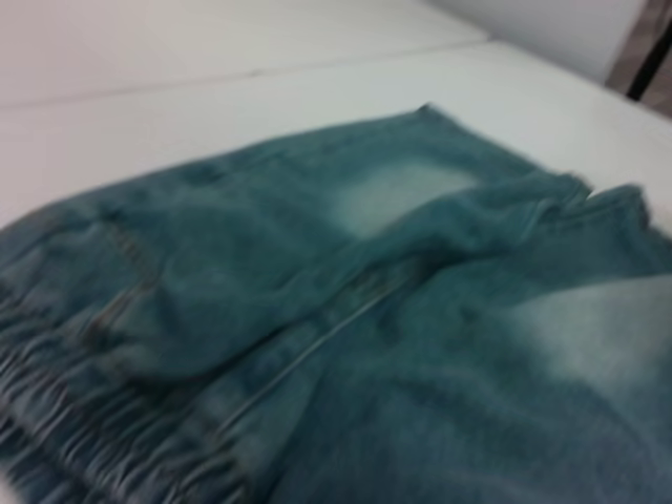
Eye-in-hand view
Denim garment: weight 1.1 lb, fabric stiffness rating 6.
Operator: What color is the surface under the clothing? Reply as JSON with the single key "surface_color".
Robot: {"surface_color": "white"}
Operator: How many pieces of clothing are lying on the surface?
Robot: Just one
Operator: Let me know the depth of the spot at column 306, row 212. Answer in cm.
Robot: 42.1
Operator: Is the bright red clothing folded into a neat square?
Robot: The clothing is not red; it is a blue-green denim color, and it is lying loosely rather than folded into a neat square.
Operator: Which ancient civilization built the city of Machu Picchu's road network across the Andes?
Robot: The Inca built the road network that connected Machu Picchu with other places across the Andes.
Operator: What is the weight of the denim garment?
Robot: 1.1 lb
